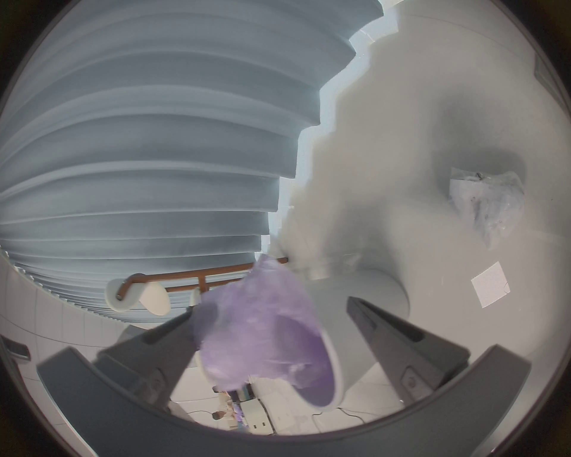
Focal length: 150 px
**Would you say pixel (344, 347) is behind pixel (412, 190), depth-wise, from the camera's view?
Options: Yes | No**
No

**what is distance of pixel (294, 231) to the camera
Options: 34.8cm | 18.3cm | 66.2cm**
66.2cm

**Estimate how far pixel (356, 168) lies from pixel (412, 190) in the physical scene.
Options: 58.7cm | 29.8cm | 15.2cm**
15.2cm

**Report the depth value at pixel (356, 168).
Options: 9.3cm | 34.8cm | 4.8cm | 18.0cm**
34.8cm

